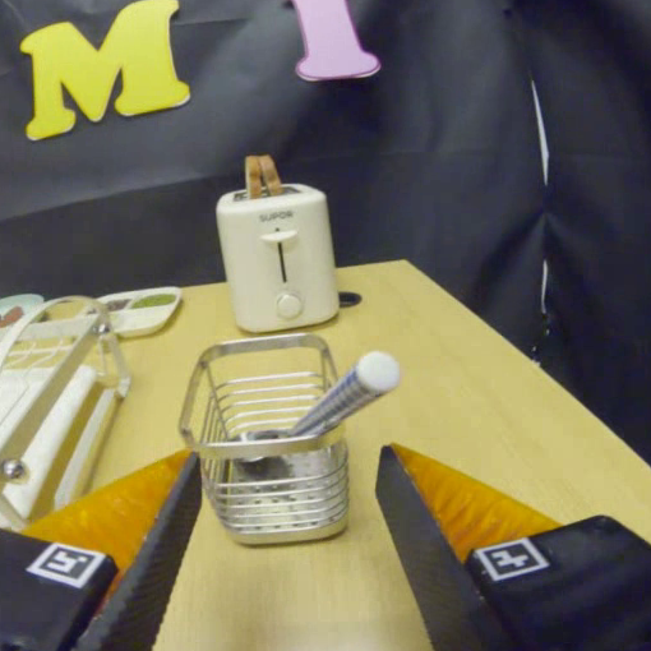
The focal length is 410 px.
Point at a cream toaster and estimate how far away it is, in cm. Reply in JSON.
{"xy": [273, 225], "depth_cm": 41.9}
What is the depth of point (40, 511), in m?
0.191
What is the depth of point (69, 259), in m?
0.741
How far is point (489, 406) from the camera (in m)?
0.276
